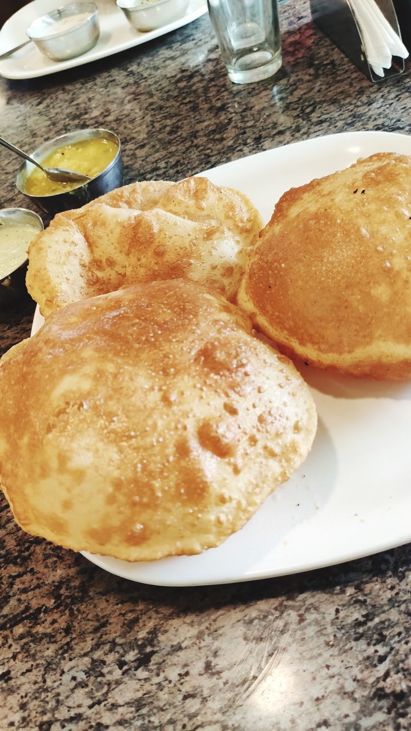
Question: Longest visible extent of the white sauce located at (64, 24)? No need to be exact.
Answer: about 56 millimetres

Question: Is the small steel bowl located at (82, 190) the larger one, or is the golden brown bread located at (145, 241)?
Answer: the golden brown bread

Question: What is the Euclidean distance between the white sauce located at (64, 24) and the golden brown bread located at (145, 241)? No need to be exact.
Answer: about 471 millimetres

